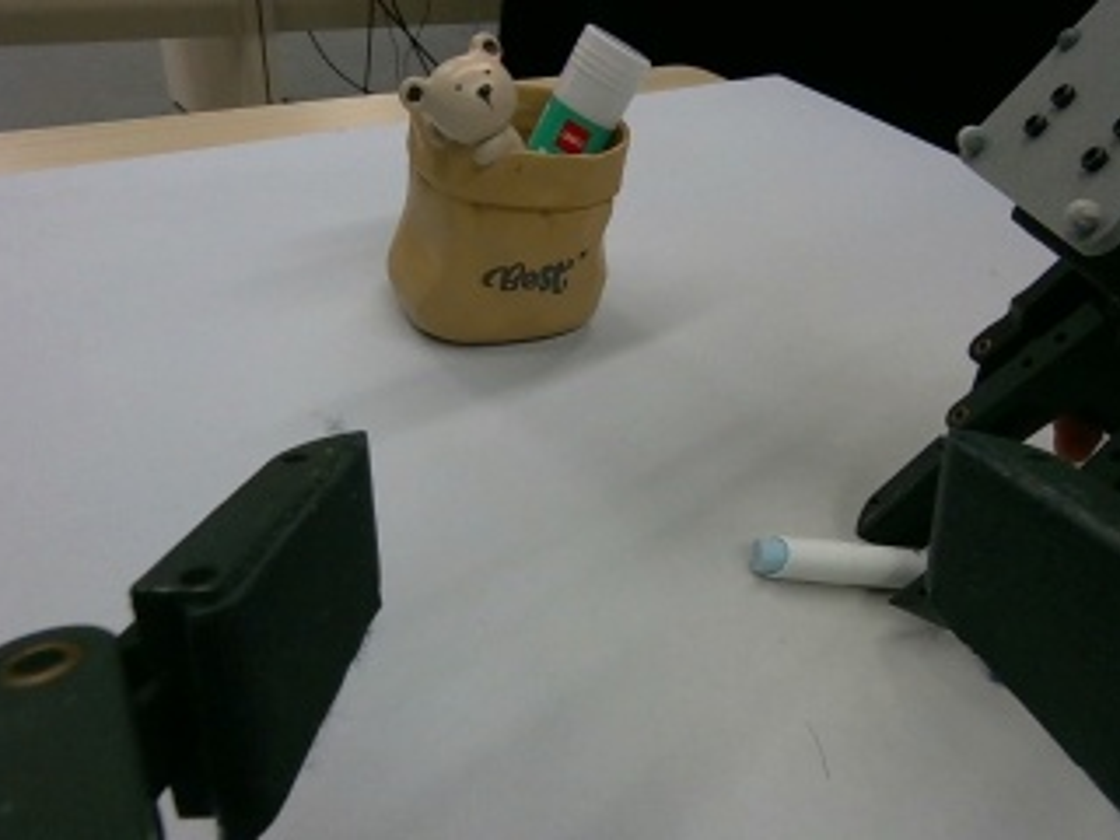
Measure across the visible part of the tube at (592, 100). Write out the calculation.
True size: about 2.4 cm
Opposite edges: (559, 84), (621, 115)
Apparent size = sqrt((621 - 559)^2 + (115 - 84)^2) = 69 px
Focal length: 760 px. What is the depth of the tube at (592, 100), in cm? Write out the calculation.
Depth = focal length * true size / apparent size = 760 * 2.4 / 69 = 26.4 cm
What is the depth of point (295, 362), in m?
0.265
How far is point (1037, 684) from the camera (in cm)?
8.2
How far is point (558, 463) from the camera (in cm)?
24.7
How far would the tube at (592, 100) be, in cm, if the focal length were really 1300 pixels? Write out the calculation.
Depth = focal length * true size / apparent size = 1300 * 2.4 / 69 = 45.2 cm
